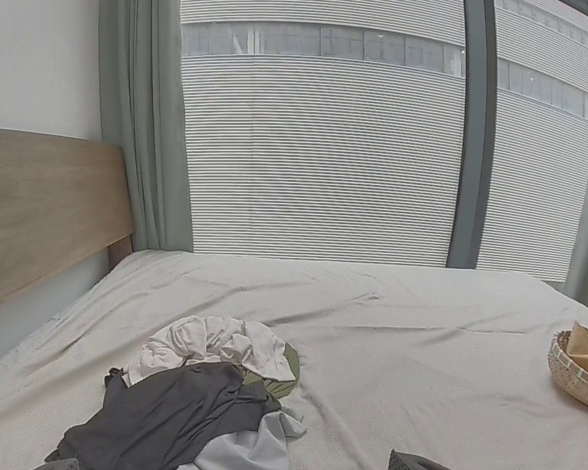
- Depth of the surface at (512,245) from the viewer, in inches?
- 63.5in
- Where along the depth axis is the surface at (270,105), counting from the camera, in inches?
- 58.5in
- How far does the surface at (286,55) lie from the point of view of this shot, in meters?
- 1.461m
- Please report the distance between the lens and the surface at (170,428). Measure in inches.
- 14.0in
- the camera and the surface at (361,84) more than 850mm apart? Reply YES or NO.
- YES
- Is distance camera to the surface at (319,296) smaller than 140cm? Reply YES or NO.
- YES
